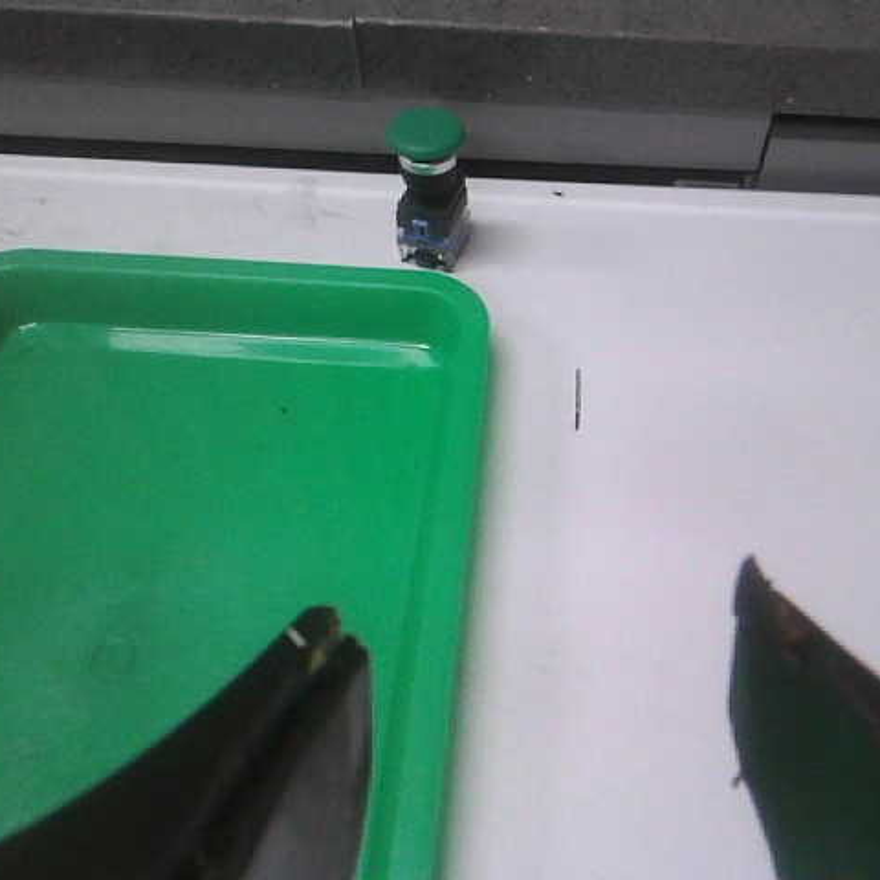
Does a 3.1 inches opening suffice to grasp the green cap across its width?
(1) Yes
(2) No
(1)
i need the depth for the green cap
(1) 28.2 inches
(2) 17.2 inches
(2)
